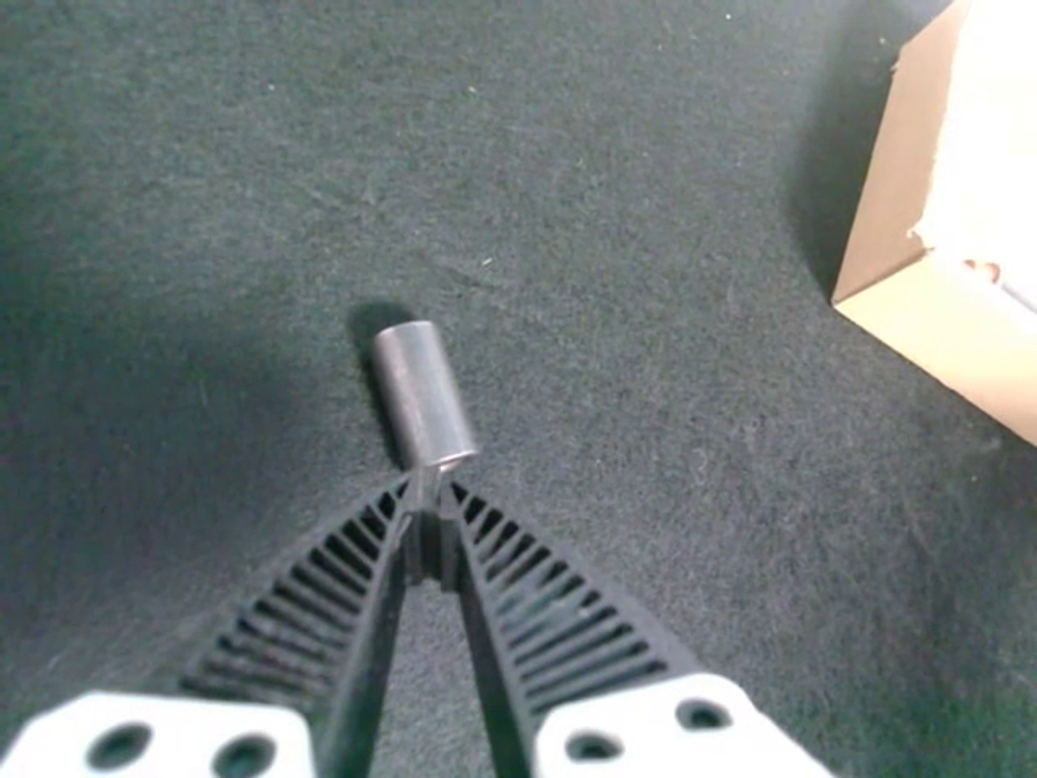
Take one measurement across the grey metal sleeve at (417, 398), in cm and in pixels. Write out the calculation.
Actual size ≈ 1.7 cm
Endpoints: (384, 410), (456, 385)
Size in the image = √((456 − 384)² + (410 − 385)²) = 76 px
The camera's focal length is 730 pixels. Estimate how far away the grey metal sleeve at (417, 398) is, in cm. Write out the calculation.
Distance = focal length × actual size / size in the image = 730 × 1.7 / 76 = 16.3 cm
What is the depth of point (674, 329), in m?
0.206
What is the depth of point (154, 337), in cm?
15.6
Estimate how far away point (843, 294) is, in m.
0.226
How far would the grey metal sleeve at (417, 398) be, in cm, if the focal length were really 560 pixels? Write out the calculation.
Distance = focal length × actual size / size in the image = 560 × 1.7 / 76 = 12.5 cm
